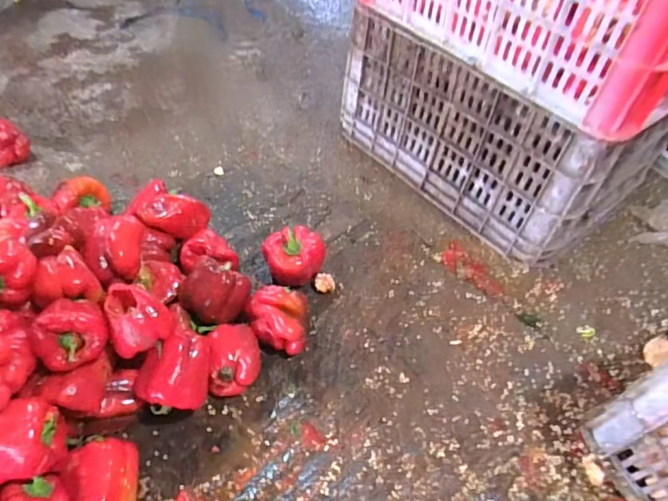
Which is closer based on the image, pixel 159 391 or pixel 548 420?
pixel 159 391

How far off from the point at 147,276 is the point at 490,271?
55.3 centimetres

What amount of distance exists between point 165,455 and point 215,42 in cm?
101.6

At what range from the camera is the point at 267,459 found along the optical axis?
2.046 feet

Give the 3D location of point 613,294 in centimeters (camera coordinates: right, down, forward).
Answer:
(45.4, 7.1, 87.0)

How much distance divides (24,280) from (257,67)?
0.801m

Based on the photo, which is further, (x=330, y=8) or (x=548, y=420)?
(x=330, y=8)

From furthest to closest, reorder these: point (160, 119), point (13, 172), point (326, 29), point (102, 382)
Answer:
point (326, 29)
point (160, 119)
point (13, 172)
point (102, 382)

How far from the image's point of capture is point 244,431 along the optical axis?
2.103 feet

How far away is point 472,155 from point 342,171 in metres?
0.253

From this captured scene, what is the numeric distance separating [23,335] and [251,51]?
918mm

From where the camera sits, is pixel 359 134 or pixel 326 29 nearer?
pixel 359 134

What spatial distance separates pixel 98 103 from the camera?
107.0 centimetres

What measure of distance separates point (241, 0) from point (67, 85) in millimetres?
558

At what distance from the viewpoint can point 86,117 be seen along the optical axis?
1037 mm

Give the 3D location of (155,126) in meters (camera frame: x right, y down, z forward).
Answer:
(-0.374, -0.259, 1.037)

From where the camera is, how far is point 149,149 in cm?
99.4

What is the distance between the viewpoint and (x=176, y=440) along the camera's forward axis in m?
0.623

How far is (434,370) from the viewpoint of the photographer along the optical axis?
0.732 meters

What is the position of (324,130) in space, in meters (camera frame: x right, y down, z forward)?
(-0.022, -0.253, 1.077)

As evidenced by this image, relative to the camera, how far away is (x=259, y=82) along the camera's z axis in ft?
3.812

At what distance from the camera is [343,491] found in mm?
614

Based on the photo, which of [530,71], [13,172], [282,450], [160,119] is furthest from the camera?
[160,119]
